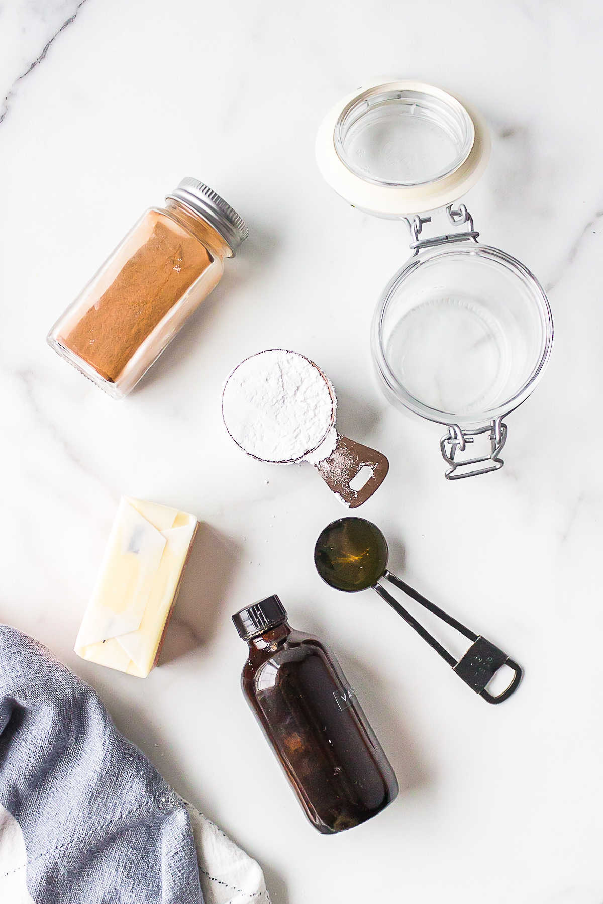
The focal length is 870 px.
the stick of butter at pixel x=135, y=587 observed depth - 0.409 metres.
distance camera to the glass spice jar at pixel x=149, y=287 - 0.399 metres.
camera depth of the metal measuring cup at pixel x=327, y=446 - 0.407 metres.
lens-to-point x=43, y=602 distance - 0.436 metres.
